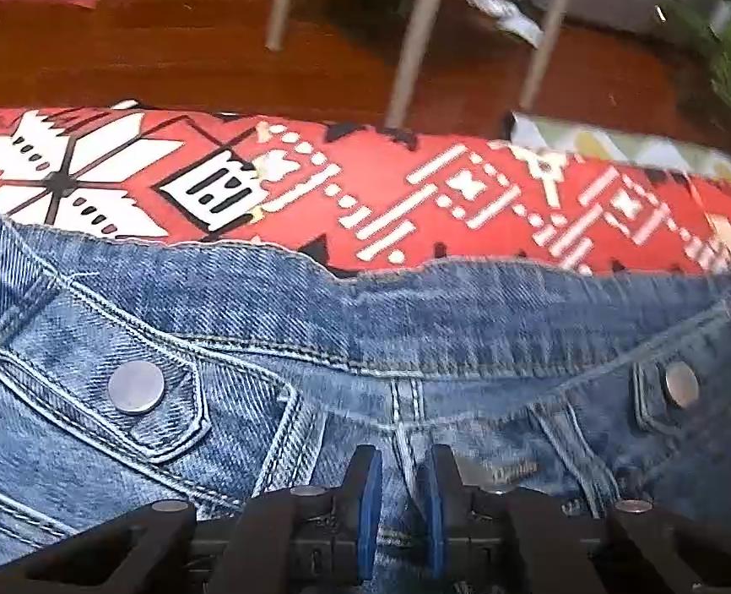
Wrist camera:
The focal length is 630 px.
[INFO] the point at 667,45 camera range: 1.372 meters
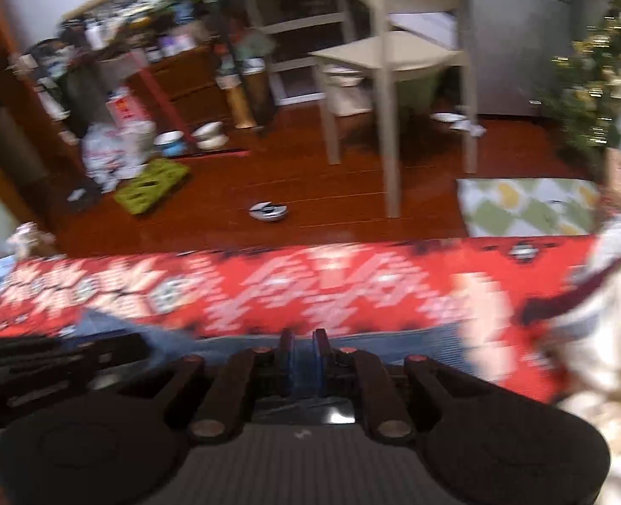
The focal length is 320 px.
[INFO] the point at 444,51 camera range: 0.691 meters
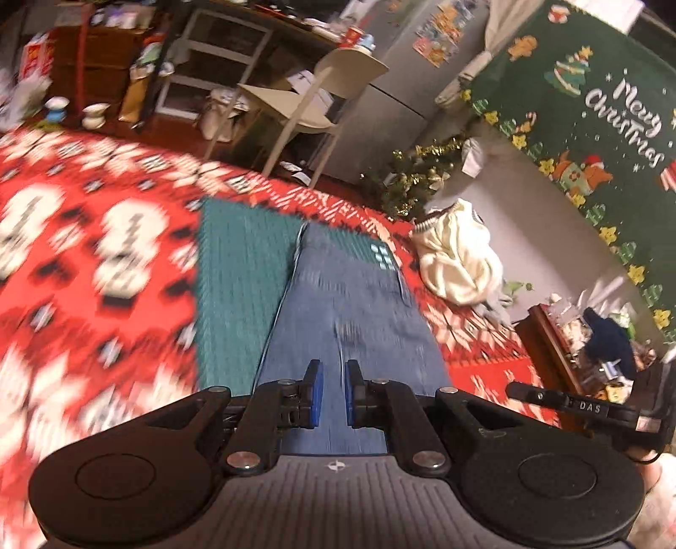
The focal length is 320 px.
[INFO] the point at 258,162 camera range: 1.437 meters
